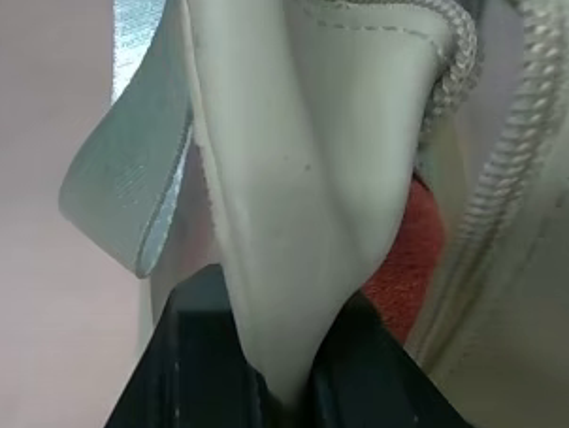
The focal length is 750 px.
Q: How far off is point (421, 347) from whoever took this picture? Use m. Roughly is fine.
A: Point (421, 347) sits about 0.09 m away.
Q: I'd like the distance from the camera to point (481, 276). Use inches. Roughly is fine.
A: Somewhere near 3 in.
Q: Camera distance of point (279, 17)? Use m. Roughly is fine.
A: About 0.07 m.
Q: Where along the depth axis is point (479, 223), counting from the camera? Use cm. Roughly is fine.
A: 8 cm from the camera.
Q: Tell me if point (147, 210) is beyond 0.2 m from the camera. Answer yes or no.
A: no
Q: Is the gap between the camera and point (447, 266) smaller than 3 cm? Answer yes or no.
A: no
